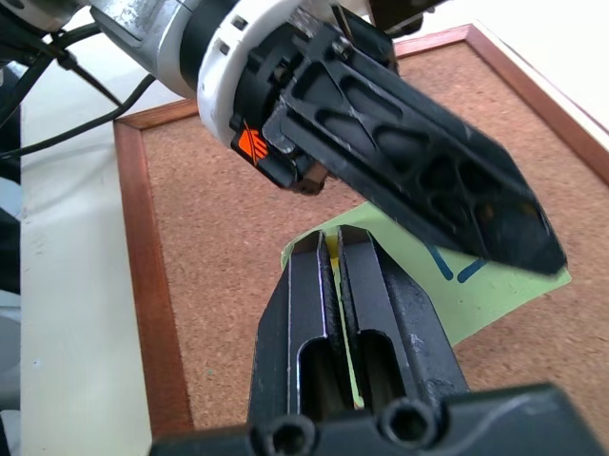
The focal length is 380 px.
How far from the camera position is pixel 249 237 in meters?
0.213

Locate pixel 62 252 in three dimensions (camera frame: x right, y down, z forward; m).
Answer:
(-0.138, 0.014, 0.215)

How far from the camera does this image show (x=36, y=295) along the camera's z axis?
0.661 feet

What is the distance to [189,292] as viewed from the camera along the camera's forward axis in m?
0.196

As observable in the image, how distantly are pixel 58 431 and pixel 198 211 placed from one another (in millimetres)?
126

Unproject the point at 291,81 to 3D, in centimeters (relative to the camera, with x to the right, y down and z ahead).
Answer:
(-0.2, -4.0, 10.0)

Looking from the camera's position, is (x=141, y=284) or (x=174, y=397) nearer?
(x=174, y=397)

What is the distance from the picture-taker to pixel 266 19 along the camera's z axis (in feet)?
0.344

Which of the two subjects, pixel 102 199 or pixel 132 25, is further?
pixel 102 199

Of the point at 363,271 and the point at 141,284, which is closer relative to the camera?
the point at 363,271

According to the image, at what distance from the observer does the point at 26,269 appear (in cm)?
21.0

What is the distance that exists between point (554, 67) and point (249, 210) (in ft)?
0.879

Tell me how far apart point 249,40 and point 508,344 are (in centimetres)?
17.4

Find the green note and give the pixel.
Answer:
(495, 279)

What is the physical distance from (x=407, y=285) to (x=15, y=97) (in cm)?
24.6

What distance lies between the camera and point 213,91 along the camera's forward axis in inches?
4.36

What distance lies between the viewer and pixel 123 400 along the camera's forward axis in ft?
0.568

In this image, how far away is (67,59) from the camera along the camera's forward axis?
0.187 m
